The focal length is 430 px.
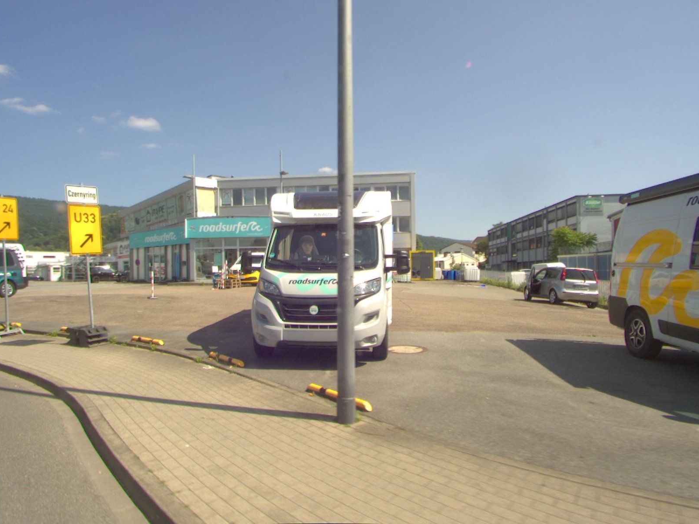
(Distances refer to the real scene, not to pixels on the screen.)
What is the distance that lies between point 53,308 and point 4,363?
685 cm

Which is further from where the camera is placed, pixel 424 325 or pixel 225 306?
pixel 225 306

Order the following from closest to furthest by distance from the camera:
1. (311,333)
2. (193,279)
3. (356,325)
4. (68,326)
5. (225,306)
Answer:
(356,325) < (311,333) < (68,326) < (225,306) < (193,279)

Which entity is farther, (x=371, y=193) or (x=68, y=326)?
(x=68, y=326)

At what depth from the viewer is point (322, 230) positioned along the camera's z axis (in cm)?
688

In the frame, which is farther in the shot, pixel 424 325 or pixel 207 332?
pixel 424 325

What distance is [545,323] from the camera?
11291 millimetres

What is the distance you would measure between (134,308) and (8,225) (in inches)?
172

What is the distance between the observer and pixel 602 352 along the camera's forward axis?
7.34 metres

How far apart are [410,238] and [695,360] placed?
130 ft

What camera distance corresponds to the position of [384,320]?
604cm

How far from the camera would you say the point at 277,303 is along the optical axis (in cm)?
585

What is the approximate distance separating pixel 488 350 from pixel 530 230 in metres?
74.5

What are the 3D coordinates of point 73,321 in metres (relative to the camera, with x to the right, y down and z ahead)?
(-6.94, 1.44, 10.35)

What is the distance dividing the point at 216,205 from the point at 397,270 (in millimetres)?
44460

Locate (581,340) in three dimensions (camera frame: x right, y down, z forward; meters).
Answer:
(4.44, 1.46, 8.50)

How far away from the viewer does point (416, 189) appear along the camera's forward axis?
4643 centimetres

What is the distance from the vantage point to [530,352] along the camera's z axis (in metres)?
7.09

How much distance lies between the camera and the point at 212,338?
8.23m

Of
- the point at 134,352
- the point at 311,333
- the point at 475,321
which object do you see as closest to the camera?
the point at 311,333

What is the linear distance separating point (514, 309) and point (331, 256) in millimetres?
6859

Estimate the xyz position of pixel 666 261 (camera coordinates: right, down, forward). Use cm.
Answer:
(448, -1, 637)

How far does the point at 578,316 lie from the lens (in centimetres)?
1353
